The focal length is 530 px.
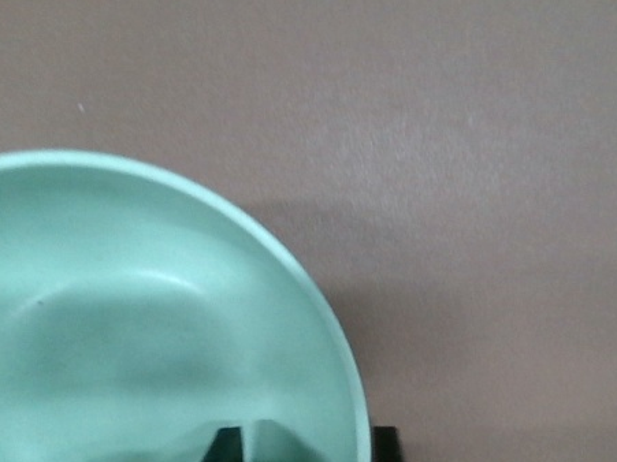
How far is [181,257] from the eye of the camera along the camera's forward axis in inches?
5.97

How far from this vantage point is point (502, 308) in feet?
0.530

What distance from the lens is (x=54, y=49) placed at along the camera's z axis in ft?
0.547

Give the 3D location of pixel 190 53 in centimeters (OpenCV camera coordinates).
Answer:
(-3.5, -5.4, 16.6)

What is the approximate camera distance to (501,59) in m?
0.165

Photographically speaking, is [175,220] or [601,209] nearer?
[175,220]

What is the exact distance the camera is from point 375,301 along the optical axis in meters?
0.162

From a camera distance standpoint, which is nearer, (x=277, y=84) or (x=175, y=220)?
(x=175, y=220)

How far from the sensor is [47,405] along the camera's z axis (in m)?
0.158

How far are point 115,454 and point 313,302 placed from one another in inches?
3.38

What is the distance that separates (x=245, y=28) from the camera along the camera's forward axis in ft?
0.546

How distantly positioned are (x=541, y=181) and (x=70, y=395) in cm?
15.8

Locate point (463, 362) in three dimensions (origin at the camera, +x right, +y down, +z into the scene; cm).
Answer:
(4.8, 4.1, 16.1)

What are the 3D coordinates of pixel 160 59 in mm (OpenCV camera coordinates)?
(-44, -52, 166)

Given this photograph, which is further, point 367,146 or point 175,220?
point 367,146

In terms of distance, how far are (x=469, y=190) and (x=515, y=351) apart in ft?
0.173

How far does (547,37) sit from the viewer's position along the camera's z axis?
16.5 centimetres

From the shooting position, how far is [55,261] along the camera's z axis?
150mm

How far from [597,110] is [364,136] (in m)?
0.075

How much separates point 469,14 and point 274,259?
10.3 cm

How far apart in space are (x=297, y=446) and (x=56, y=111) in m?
0.122
